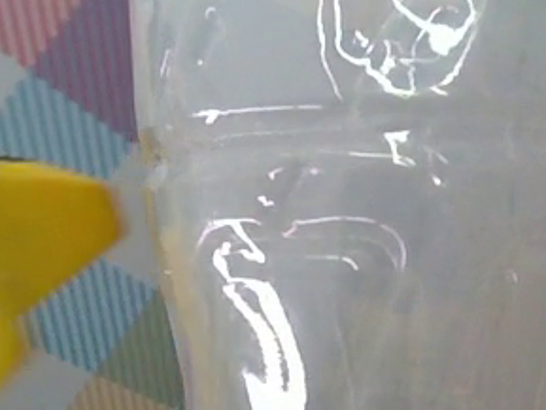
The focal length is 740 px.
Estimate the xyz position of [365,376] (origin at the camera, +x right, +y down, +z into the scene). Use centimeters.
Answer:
(0.9, 1.6, 6.8)

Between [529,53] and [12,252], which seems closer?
[529,53]

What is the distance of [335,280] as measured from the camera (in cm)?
7.0

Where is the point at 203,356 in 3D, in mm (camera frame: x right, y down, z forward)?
(-7, 15, 74)

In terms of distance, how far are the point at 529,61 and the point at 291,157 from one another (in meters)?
0.026

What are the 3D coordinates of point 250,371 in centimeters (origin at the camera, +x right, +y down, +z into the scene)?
(-0.2, 1.6, 7.0)

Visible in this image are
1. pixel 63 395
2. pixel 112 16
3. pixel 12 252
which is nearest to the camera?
pixel 12 252

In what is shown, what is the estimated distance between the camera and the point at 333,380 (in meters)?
0.068

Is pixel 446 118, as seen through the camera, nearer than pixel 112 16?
Yes

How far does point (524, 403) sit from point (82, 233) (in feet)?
0.500

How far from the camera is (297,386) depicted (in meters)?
0.069

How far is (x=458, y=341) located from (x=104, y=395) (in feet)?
1.948

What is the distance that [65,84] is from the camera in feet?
1.732

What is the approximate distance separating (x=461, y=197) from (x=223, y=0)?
0.032 m

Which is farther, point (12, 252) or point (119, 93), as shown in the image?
point (119, 93)

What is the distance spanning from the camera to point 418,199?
7.2 cm

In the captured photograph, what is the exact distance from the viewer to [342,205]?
0.236 feet

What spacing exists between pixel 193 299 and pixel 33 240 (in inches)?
5.45

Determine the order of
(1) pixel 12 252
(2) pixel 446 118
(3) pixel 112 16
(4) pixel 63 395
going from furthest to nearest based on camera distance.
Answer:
(4) pixel 63 395, (3) pixel 112 16, (1) pixel 12 252, (2) pixel 446 118

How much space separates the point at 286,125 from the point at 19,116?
480 millimetres

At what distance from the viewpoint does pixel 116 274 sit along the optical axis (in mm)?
589

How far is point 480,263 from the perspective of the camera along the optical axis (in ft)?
0.235

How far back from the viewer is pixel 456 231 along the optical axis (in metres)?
0.071
